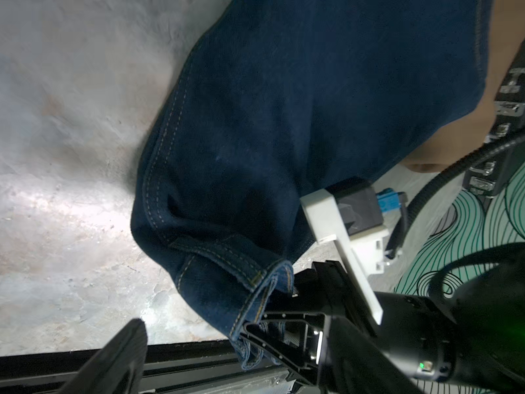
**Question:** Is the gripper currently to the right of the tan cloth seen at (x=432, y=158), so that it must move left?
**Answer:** No

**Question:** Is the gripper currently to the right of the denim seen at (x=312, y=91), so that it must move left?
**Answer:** No

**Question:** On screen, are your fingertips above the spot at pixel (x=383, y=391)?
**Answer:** Yes

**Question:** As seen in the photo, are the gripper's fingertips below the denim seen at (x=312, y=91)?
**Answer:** Yes

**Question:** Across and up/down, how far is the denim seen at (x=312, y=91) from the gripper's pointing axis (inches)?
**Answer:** Right by 2 in, up by 3 in

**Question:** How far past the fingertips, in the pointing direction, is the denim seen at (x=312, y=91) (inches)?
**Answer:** Approximately 5 in

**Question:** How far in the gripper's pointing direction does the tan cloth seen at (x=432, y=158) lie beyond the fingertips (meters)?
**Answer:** Approximately 0.24 m

